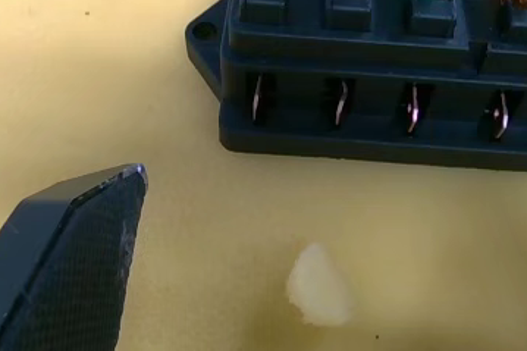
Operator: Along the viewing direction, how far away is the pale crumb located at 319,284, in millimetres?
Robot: 111 millimetres
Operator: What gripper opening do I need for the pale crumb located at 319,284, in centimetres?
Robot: 1.1 centimetres
